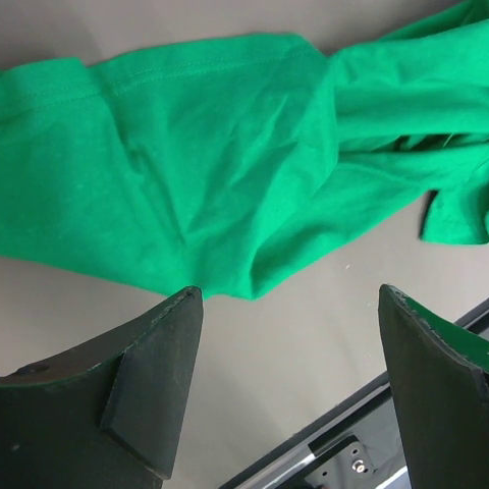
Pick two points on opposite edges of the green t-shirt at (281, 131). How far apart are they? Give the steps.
Actual span ≈ 17.2 cm
Edges: (269, 34), (300, 270)
Apparent span = √((300 − 269)² + (270 − 34)²) = 238 px
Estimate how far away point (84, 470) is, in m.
0.07
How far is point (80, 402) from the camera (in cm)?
6.6
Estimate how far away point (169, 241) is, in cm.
26.4
